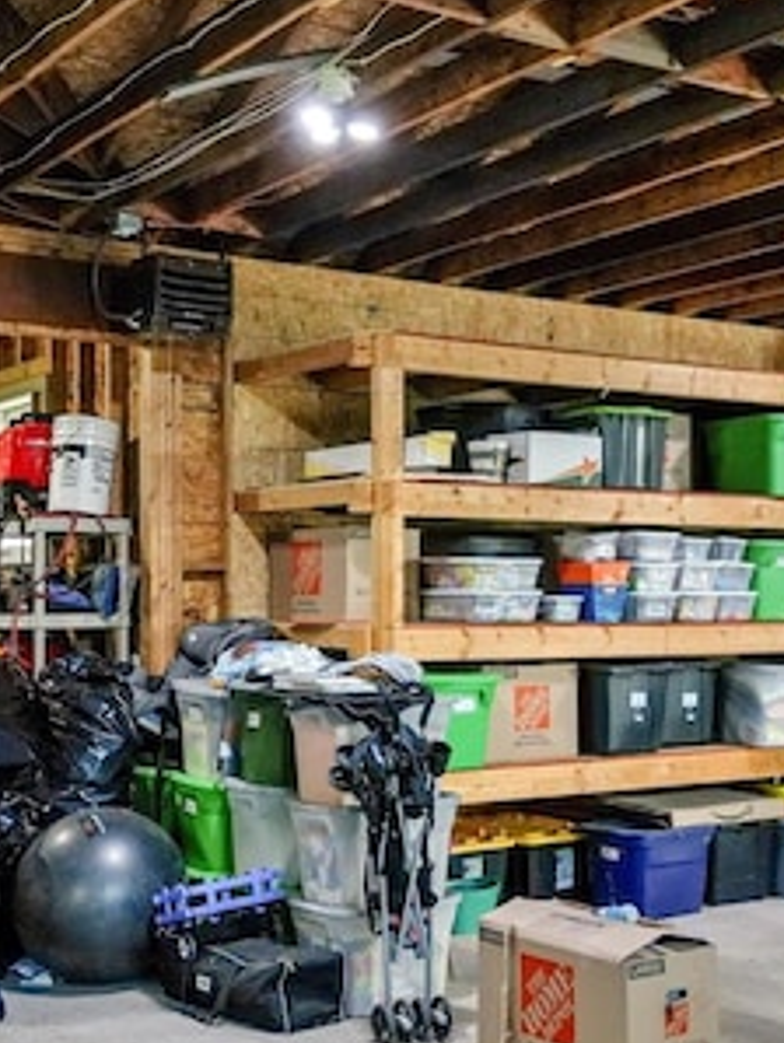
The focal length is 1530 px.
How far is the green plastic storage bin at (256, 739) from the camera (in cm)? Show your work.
Edge pixels: (260, 688), (262, 786)
Real span ≈ 35.1 cm
Apparent span = √((262 − 260)² + (786 − 688)²) = 98 px
Distance = focal length × real span / apparent span = 1530 × 35.1 / 98 = 548.0 cm
